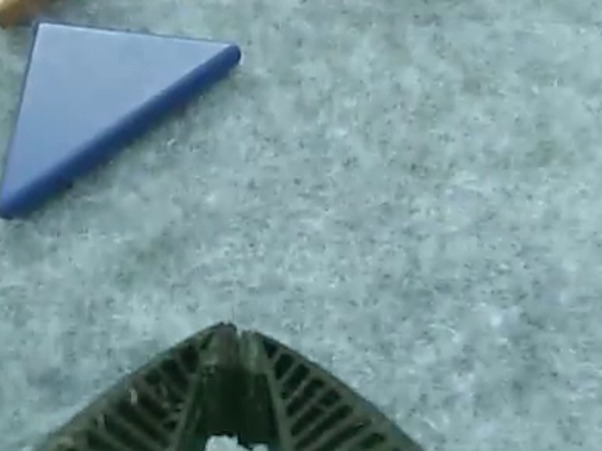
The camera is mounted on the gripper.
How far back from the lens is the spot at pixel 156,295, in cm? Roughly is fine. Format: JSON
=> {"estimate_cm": 15}
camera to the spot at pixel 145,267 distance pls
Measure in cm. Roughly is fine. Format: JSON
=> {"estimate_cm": 15}
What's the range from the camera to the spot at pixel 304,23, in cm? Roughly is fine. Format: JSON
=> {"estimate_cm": 17}
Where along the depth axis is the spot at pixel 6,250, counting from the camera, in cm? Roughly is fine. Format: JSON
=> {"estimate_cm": 15}
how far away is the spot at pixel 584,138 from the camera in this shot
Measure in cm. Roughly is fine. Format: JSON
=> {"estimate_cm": 17}
